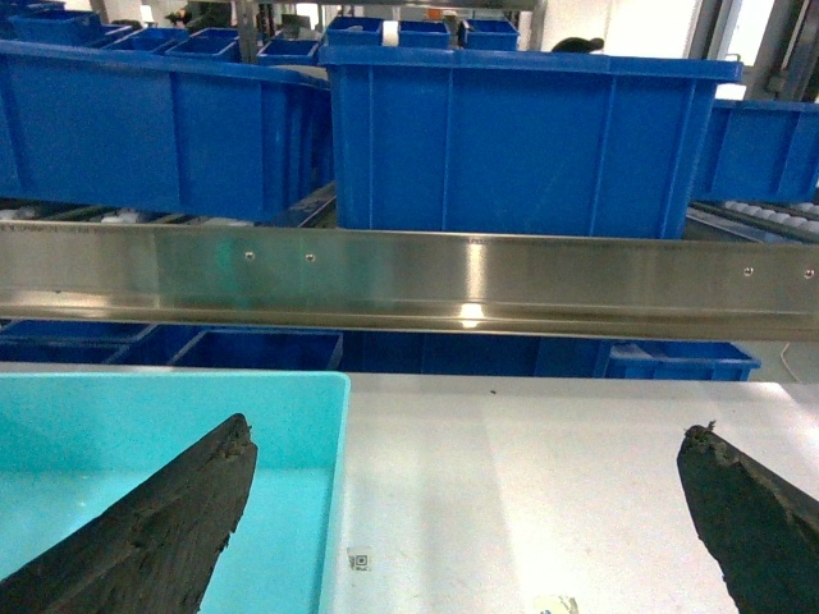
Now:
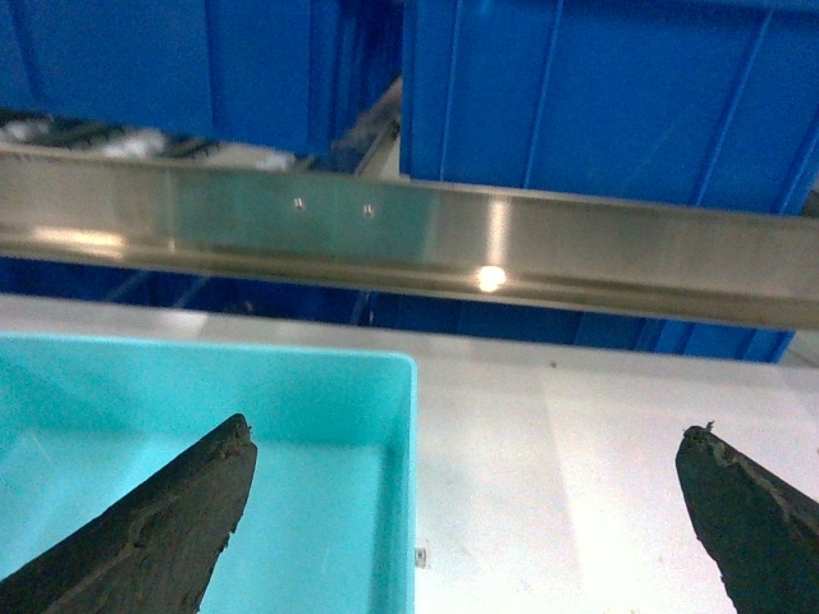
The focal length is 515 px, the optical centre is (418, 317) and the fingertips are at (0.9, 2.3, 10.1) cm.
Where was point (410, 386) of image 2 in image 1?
[342, 401]
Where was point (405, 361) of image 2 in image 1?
[340, 377]
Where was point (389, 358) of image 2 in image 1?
[326, 376]
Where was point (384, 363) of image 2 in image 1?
[320, 381]
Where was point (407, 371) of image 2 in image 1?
[341, 387]
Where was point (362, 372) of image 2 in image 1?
[302, 392]
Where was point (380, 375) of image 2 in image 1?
[319, 393]
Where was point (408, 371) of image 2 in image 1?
[342, 386]
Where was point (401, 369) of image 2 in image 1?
[335, 385]
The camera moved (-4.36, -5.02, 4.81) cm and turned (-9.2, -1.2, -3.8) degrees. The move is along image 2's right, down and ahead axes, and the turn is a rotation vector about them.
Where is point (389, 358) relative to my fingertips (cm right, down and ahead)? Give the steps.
In image 1: (326, 376)
Lens distortion: small
Corrected for the turn = (326, 376) rotated by (9.2, 1.2, 3.8) degrees = (337, 287)
Disparity in y = 287 - 358 = -71 px
Pixels from centre = 287 - 317 = -30 px
Depth = (focal length * move down - pixels from centre * move ahead) / disparity = (515 * (-5.02) - (-30) * 4.81) / (-71) = (-2585.3 - (-144.3)) / (-71) = -2441 / (-71) = 34.4 cm
Right of the camera = (x - centre x) * depth / focal length = (389 - 418) * 34.4 / 515 = -1.9 cm
Down from the camera = (y - centre y) * depth / focal length = (358 - 317) * 34.4 / 515 = 2.7 cm
Offset = (right, down, depth) - fingertips = (-1.9, 2.7, 34.4) - (0.9, 2.3, 10.1) = (-2.8, 0.4, 24.3) cm
Between the fingers? no
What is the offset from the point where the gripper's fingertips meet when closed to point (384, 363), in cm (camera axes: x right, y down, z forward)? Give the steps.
In image 1: (320, 381)
Lens distortion: small
Corrected for the turn = (320, 381) rotated by (9.2, 1.2, 3.8) degrees = (330, 292)
Disparity in y = 292 - 363 = -71 px
Pixels from centre = 292 - 317 = -25 px
Depth = (focal length * move down - pixels from centre * move ahead) / disparity = (515 * (-5.02) - (-25) * 4.81) / (-71) = (-2585.3 - (-120.25)) / (-71) = -2465.05 / (-71) = 34.7 cm
Right of the camera = (x - centre x) * depth / focal length = (384 - 418) * 34.7 / 515 = -2.3 cm
Down from the camera = (y - centre y) * depth / focal length = (363 - 317) * 34.7 / 515 = 3.1 cm
Offset = (right, down, depth) - fingertips = (-2.3, 3.1, 34.7) - (0.9, 2.3, 10.1) = (-3.2, 0.8, 24.6) cm
Between the fingers? no
